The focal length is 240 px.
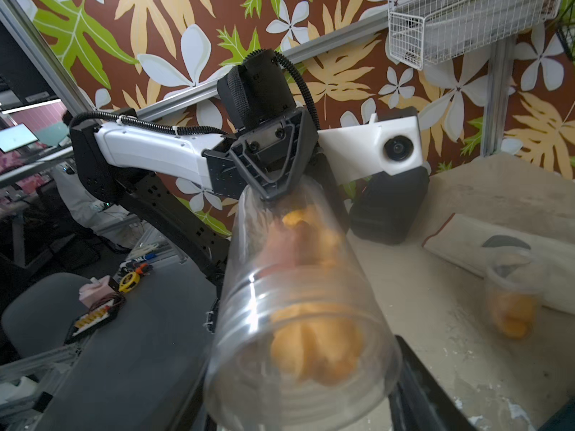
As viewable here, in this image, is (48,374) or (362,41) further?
(48,374)

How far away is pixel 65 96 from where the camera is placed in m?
0.579

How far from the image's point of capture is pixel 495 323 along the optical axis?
1.157ft

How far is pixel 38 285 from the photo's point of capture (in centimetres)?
106.5

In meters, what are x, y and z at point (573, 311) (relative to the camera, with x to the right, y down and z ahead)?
(0.414, 0.129, 0.327)

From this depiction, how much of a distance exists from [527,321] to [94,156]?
649mm

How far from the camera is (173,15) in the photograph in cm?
53.0

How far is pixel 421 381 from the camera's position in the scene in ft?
0.224

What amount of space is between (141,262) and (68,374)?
333 mm

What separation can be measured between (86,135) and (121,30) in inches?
13.42

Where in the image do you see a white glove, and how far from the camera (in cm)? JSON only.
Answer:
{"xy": [560, 266], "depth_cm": 37.5}

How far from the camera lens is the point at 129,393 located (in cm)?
50.8

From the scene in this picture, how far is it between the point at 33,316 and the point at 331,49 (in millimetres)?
1314

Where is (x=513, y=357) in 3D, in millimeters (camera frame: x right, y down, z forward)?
(319, 187, 324)

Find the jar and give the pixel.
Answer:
(303, 372)

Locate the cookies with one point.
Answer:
(315, 347)

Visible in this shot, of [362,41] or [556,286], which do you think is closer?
[556,286]

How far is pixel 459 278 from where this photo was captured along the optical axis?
43.8 cm

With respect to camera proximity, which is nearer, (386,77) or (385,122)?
(385,122)

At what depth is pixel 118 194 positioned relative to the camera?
1.334ft
